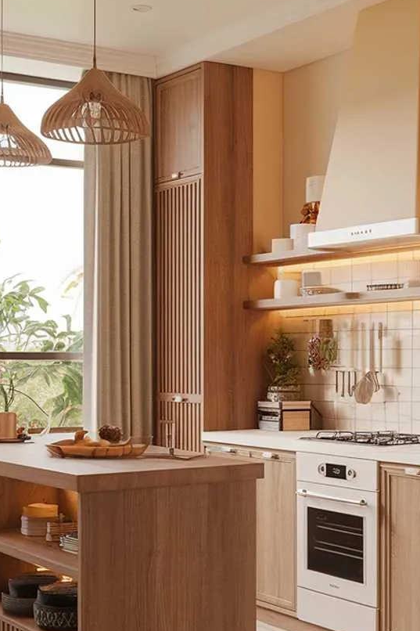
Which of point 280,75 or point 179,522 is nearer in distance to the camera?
point 179,522

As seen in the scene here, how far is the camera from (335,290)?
5.70 m

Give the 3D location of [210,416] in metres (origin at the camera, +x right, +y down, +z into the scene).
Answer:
(0.00, 0.55, 5.87)

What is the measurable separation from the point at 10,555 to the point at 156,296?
2.62 meters

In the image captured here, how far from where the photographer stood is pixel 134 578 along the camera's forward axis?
3.40m

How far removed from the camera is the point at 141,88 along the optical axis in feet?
20.9

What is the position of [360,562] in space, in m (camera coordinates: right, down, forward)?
(0.66, 1.07, 4.70)

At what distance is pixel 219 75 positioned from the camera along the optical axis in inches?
237

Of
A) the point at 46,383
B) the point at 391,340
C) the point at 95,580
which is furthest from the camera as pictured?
the point at 46,383

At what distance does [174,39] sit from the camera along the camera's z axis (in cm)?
599

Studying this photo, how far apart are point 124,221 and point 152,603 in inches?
127

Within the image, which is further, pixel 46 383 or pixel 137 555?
pixel 46 383

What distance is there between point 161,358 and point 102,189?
104 centimetres

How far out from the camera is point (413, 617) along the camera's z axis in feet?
14.6

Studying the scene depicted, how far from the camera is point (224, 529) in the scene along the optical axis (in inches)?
141

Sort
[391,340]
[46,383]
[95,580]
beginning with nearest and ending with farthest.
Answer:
[95,580]
[391,340]
[46,383]

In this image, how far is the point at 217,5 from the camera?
5.41 metres

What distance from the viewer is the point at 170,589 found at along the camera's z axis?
3.46 m

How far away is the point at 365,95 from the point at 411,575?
7.21ft

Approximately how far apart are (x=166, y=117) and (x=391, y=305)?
72.1 inches

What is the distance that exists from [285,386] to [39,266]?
1683 mm

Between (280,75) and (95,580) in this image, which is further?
(280,75)

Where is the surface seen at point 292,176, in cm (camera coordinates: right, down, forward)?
(46, -79, 618)
